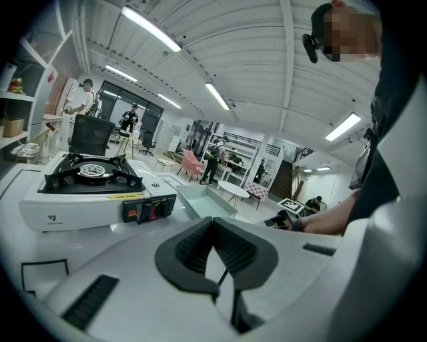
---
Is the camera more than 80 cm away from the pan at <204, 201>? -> No.
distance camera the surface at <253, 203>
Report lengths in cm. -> About 308 cm.
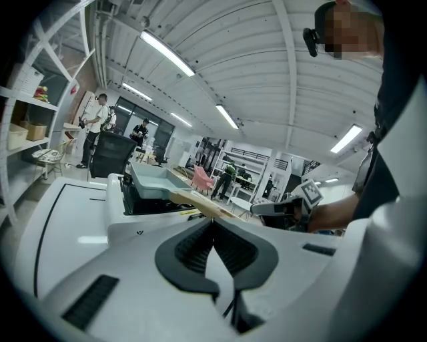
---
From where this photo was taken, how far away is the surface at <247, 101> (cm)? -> About 223 cm.
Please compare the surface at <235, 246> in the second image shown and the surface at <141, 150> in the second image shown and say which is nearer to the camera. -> The surface at <235, 246> in the second image shown.
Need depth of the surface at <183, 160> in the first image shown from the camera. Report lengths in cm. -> About 298 cm.
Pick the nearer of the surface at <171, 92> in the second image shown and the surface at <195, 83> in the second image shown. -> The surface at <195, 83> in the second image shown.
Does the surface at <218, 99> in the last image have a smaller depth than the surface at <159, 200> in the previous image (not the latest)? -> No.
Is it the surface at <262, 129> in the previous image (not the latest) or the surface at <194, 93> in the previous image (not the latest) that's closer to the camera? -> The surface at <194, 93> in the previous image (not the latest).
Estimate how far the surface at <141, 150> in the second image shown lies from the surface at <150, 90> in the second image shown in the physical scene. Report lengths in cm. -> About 236 cm.
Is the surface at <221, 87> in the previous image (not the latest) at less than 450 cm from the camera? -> Yes.
